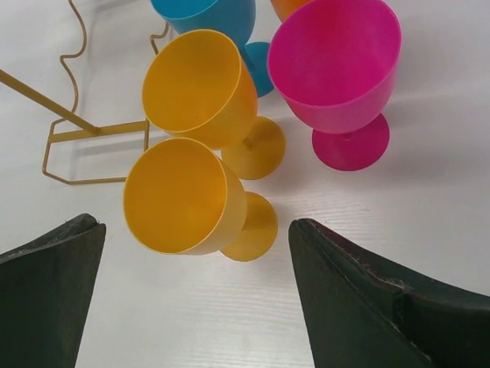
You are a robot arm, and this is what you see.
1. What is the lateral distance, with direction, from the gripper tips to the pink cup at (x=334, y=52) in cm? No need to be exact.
right by 11
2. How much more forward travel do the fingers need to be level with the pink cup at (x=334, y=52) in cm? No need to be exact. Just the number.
19
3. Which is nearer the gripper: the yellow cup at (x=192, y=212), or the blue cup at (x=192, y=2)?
yellow cup
